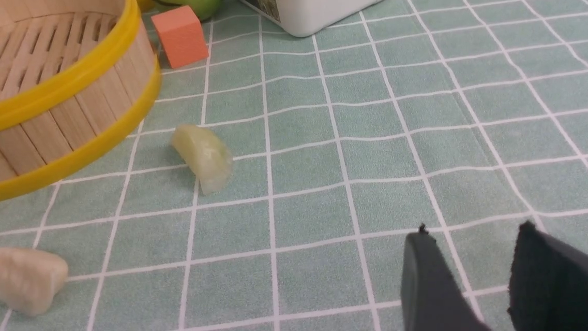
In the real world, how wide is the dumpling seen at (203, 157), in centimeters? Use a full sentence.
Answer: In reality, the dumpling seen at (203, 157) is 2.8 centimeters wide.
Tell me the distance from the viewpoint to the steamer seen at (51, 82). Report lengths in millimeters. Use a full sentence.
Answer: The camera is separated from the steamer seen at (51, 82) by 297 millimeters.
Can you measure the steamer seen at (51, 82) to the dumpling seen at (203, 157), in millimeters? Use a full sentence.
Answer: The steamer seen at (51, 82) and the dumpling seen at (203, 157) are 106 millimeters apart.
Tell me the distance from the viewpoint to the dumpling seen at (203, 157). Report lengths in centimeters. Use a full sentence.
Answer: In this image, the depth of the dumpling seen at (203, 157) is roughly 30.2 centimeters.
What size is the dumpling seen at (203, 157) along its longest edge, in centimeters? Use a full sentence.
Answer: The physical length of the dumpling seen at (203, 157) comes to roughly 5.0 centimeters.
